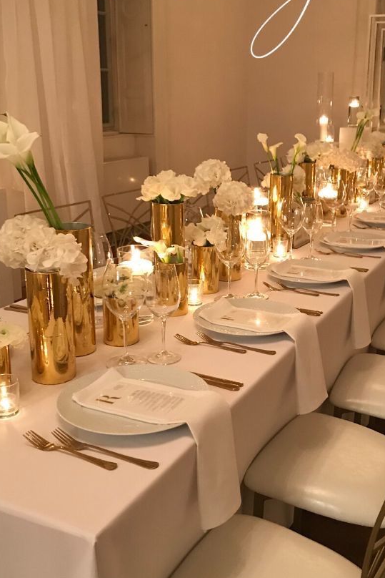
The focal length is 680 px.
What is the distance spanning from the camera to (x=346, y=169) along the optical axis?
130 inches

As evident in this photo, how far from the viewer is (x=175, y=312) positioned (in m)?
1.93

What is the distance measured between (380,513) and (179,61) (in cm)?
582

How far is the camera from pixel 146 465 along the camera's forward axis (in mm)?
1167

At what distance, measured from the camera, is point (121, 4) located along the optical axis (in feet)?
19.5

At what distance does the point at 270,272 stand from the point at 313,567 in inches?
43.6

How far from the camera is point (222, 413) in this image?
4.33 ft

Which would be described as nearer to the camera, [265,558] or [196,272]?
[265,558]

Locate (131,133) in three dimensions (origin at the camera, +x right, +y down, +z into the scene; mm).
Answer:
(-562, -1422, 6187)

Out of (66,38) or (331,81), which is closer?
(66,38)

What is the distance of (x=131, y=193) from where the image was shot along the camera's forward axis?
239 inches

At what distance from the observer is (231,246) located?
2131mm

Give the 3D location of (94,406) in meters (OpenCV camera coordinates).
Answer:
(-0.19, 0.23, 1.32)

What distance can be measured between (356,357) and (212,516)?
1.22 m

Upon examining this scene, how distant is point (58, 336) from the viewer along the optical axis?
147 centimetres

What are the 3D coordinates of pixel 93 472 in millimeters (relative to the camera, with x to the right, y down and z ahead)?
(-167, 308, 1153)

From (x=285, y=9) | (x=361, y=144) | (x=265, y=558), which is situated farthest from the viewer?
(x=285, y=9)

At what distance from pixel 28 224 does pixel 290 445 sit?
2.85 ft

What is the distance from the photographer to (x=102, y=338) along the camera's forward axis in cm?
178

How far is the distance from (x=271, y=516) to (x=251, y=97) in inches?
251

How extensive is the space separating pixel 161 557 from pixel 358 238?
71.5 inches

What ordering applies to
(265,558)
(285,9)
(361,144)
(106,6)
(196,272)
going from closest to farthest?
(265,558)
(196,272)
(361,144)
(106,6)
(285,9)

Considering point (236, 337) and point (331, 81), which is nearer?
point (236, 337)
